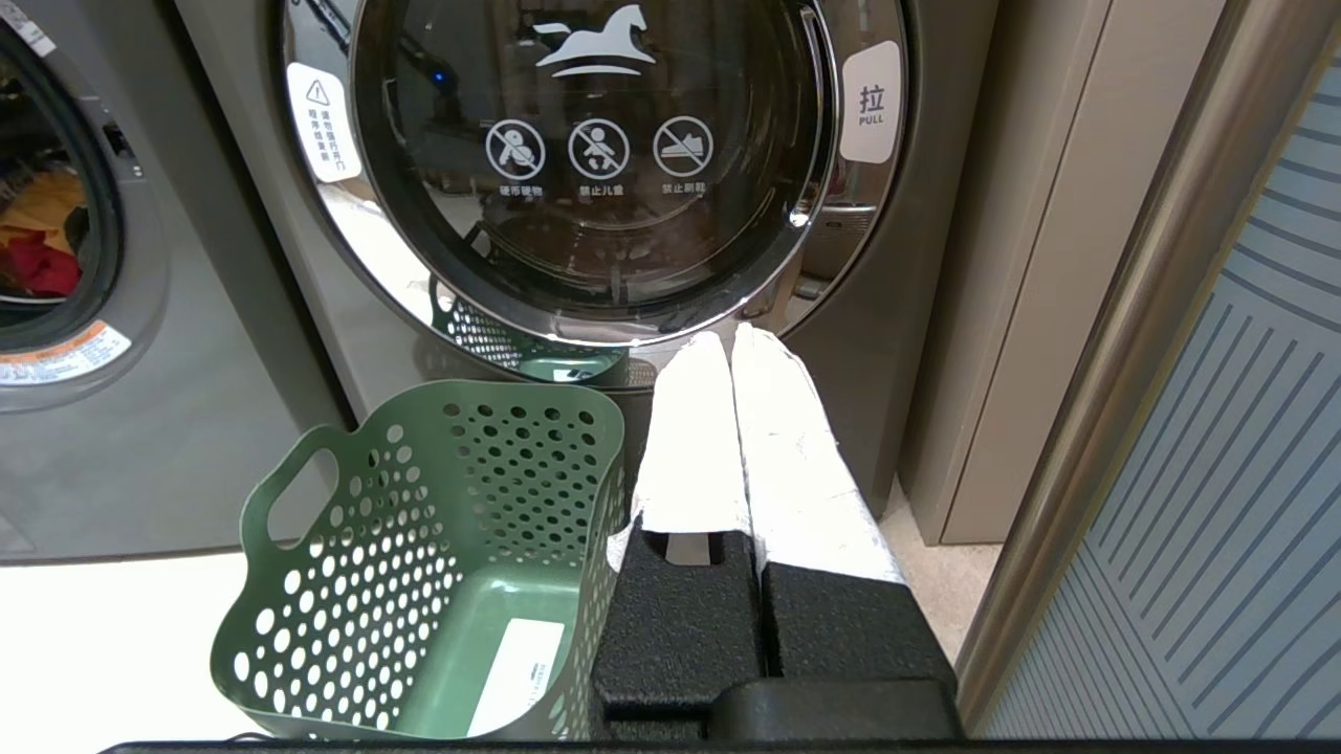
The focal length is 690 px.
How broad is the paper label at pixel (873, 69)?
=> 4.9 centimetres
